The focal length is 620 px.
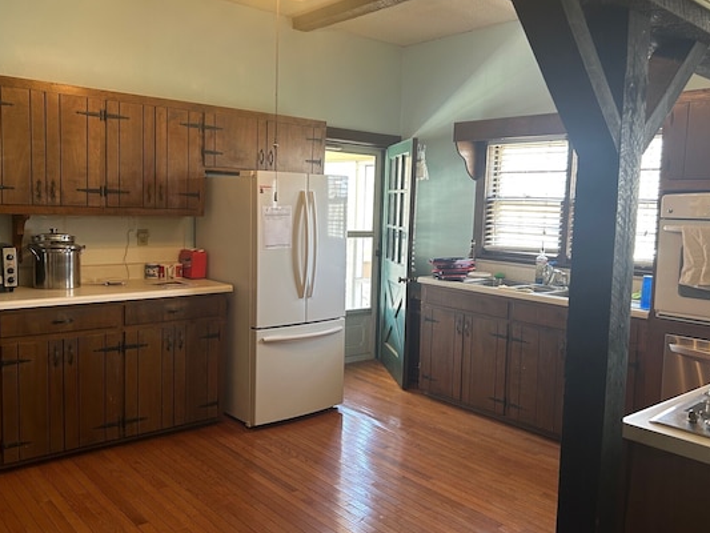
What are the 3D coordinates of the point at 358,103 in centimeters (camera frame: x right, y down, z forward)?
(4, -143, 544)

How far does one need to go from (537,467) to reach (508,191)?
219 cm

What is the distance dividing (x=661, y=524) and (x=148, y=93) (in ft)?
12.5

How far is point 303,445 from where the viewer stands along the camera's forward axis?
12.5ft

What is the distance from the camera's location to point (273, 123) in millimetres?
4530

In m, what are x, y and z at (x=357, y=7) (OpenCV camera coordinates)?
(0.02, -1.79, 4.26)

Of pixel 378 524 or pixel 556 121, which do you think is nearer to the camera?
pixel 378 524

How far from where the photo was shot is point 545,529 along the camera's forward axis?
290 cm

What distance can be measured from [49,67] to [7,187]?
862mm

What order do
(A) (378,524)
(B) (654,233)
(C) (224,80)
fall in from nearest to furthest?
(A) (378,524) → (B) (654,233) → (C) (224,80)

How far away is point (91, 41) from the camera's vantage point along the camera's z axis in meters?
3.92

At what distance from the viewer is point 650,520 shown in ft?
6.26

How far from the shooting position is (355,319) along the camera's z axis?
18.9 feet

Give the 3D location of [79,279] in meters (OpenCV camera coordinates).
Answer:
(-1.69, 0.08, 3.82)

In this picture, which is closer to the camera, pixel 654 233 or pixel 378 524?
pixel 378 524

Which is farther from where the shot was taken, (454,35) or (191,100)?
(454,35)

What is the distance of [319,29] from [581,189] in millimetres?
3836

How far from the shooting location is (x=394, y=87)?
225 inches

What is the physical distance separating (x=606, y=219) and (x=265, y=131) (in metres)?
3.18

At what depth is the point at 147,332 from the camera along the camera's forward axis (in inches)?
147

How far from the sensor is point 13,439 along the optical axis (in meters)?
3.31

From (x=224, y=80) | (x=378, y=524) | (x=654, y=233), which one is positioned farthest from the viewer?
(x=224, y=80)

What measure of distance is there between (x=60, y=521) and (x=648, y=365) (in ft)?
10.3
